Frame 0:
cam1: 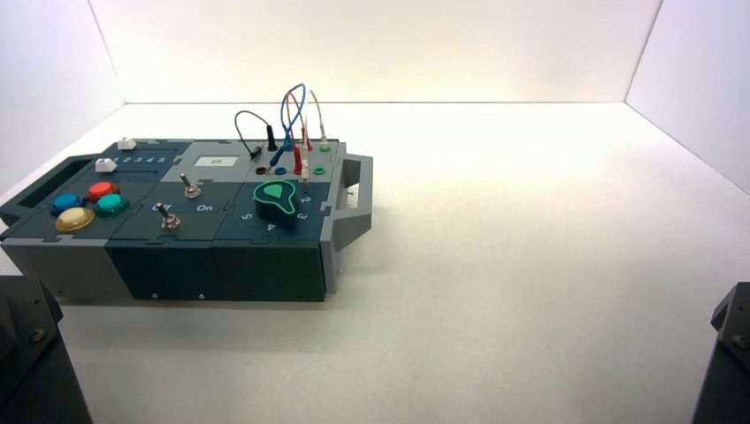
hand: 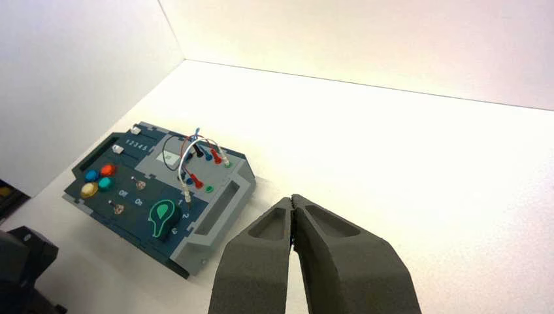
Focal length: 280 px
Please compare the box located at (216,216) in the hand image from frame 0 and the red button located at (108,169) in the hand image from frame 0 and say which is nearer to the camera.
When the box located at (216,216) in the hand image from frame 0 and the red button located at (108,169) in the hand image from frame 0 are compared by distance to the camera, the closer is the box.
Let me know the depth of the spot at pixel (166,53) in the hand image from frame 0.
From where the picture was taken, the spot at pixel (166,53) in the hand image from frame 0 is about 91.3 cm away.
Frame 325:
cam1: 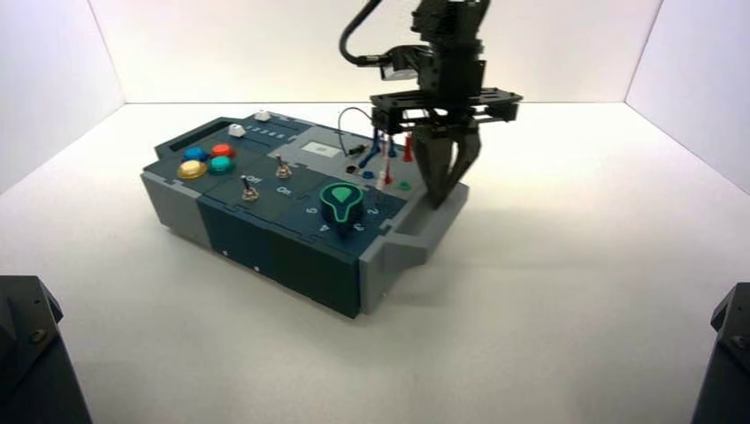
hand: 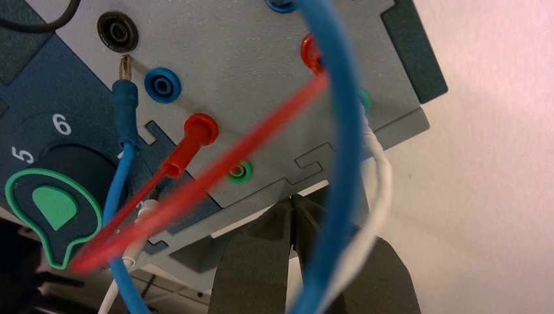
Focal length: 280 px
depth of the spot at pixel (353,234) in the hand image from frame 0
Measured from the camera, the spot at pixel (353,234) in the hand image from frame 0 is 9.0 cm away.
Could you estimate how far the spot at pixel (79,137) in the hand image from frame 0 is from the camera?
The spot at pixel (79,137) in the hand image from frame 0 has a depth from the camera of 73.9 cm.
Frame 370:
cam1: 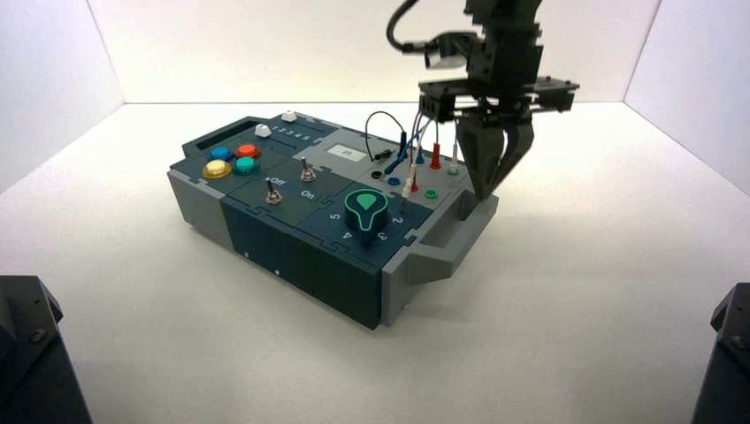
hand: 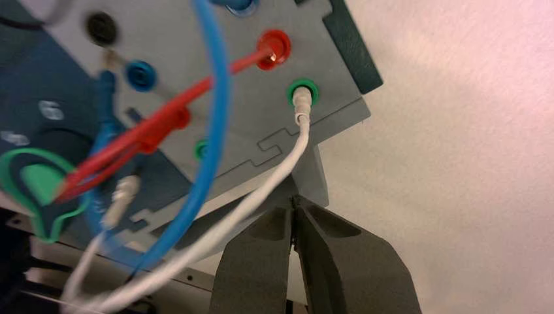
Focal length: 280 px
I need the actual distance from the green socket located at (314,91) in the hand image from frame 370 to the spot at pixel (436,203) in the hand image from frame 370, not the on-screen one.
Between the green socket located at (314,91) in the hand image from frame 370 and the spot at pixel (436,203) in the hand image from frame 370, the distance is 19.9 cm.
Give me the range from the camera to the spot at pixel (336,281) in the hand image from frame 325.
The depth of the spot at pixel (336,281) in the hand image from frame 325 is 7.0 cm.
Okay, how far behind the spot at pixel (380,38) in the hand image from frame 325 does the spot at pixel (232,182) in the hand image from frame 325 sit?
Taking the spot at pixel (380,38) in the hand image from frame 325 as the reference, the spot at pixel (232,182) in the hand image from frame 325 is farther away by 3.9 cm.
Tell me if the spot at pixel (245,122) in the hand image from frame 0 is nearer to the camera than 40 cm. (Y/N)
N
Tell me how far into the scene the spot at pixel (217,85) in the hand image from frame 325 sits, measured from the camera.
The distance between the lens and the spot at pixel (217,85) in the hand image from frame 325 is 12.1 cm.
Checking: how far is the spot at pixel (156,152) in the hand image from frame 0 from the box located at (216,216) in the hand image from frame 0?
The straight-line distance between the spot at pixel (156,152) in the hand image from frame 0 and the box located at (216,216) in the hand image from frame 0 is 20.4 cm.
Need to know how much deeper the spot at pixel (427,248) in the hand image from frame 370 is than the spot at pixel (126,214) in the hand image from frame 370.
With the spot at pixel (126,214) in the hand image from frame 370 set to zero depth, the spot at pixel (427,248) in the hand image from frame 370 sits at 11.6 cm.
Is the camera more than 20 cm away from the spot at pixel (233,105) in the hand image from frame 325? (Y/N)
N
